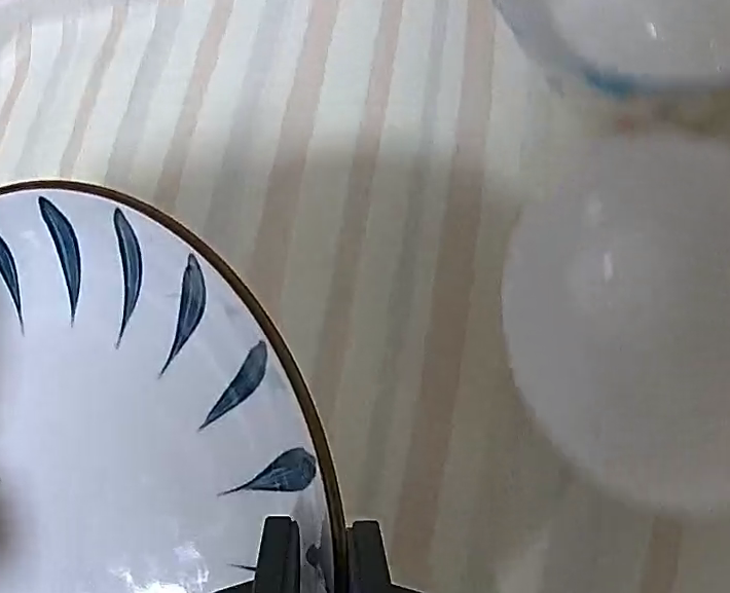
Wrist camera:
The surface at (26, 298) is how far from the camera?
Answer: Looks like 0.158 metres.
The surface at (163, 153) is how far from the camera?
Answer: Looks like 0.314 metres.
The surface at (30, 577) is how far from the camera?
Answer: Looks like 0.148 metres.
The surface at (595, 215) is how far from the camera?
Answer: Looks like 0.193 metres.
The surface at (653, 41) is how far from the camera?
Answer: Looks like 0.253 metres.
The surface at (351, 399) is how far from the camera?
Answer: Looks like 0.249 metres.
